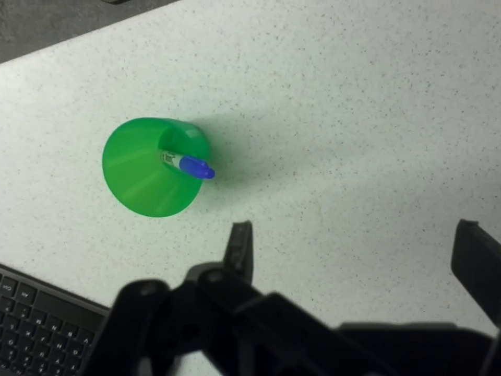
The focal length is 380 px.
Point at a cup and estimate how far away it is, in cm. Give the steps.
Position in the image: (143, 180)
Endpoints: (158, 118), (158, 217)
Span in the image = 217 - 118 = 99 px
Actual span: about 7.8 cm
Distance = focal length * actual span / span in the image = 380 * 7.8 / 99 = 29.9 cm
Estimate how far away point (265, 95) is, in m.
0.350
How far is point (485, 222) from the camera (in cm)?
36.6
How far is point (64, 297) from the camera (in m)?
0.430
